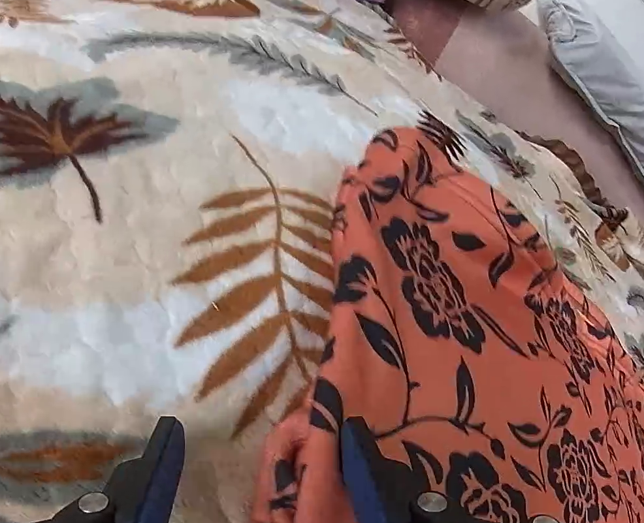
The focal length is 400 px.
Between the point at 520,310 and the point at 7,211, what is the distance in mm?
307

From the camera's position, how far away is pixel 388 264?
189 millimetres

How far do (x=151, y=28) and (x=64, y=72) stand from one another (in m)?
0.113

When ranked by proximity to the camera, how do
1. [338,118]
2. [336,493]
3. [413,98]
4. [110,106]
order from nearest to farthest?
[336,493]
[110,106]
[338,118]
[413,98]

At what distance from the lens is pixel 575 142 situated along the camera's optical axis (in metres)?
0.616

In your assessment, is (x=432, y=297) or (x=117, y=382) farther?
(x=432, y=297)

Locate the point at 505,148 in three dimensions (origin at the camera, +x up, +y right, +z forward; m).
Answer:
(0.172, 0.271, 0.532)

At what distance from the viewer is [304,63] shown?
0.348m

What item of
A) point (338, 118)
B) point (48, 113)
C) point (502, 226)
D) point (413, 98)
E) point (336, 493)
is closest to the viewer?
point (336, 493)

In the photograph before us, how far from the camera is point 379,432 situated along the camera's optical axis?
14.0cm

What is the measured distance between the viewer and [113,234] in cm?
15.3

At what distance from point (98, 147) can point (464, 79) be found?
1.976 ft

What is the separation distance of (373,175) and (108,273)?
14.8cm

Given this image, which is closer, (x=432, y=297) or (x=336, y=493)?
(x=336, y=493)

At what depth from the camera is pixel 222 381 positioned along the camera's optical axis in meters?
0.139

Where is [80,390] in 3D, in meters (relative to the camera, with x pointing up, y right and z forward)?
(-0.042, -0.081, 0.112)

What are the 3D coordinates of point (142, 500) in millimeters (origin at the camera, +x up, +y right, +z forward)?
(-49, -36, 66)

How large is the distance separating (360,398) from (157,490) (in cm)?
8.1

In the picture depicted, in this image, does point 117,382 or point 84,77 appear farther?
point 84,77

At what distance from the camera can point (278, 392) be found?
149 mm

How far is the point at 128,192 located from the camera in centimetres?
17.0

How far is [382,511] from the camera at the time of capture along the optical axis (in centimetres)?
7.3

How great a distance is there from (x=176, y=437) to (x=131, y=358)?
0.139 feet
